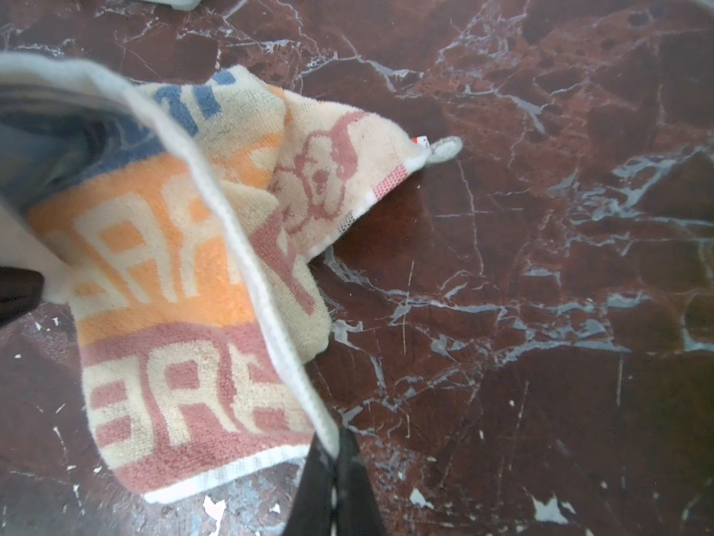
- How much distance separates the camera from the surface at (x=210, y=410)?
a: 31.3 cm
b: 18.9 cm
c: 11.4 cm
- c
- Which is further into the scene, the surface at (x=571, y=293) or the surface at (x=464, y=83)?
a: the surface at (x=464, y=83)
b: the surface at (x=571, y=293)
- a
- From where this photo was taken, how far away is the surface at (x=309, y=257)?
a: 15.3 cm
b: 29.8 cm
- a
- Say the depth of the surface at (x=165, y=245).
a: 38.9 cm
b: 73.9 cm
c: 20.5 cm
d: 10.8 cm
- d
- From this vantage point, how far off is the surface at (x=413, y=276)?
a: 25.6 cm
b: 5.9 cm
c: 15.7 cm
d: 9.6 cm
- c
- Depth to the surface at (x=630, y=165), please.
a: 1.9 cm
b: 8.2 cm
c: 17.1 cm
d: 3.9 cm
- c
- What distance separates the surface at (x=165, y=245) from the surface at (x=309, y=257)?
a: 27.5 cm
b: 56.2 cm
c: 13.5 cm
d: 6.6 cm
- d
